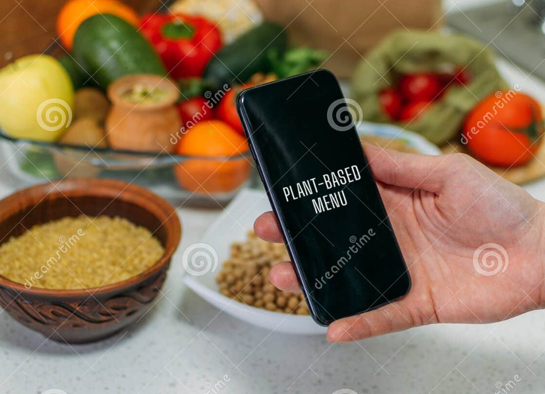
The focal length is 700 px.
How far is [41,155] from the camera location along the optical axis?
87cm

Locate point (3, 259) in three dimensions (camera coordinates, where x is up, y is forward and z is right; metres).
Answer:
(-0.06, 0.70, -0.27)

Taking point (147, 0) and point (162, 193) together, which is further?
point (147, 0)

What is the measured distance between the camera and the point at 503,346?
71 cm

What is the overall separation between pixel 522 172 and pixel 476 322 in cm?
34

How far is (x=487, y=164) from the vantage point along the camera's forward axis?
37.6 inches

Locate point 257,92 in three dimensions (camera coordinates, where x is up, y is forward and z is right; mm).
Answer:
(94, 631, -13)

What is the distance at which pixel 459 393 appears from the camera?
66 centimetres

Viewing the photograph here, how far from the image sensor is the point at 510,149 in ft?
3.04

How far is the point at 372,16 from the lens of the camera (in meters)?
1.09

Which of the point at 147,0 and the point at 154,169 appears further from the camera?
the point at 147,0

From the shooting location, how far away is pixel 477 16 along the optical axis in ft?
4.37

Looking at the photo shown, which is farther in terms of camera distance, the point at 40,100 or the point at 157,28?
the point at 157,28

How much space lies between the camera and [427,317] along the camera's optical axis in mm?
662

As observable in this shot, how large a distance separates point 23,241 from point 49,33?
1.76 ft

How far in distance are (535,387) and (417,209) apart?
0.20 meters

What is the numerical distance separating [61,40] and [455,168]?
667mm

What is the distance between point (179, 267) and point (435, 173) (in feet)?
1.04

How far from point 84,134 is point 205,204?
0.17m

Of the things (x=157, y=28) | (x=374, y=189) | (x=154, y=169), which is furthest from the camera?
(x=157, y=28)

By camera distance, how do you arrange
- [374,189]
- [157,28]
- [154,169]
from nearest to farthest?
[374,189] → [154,169] → [157,28]

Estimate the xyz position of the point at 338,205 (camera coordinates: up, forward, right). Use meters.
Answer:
(-0.01, 0.64, 0.06)

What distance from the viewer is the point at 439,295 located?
2.17 feet
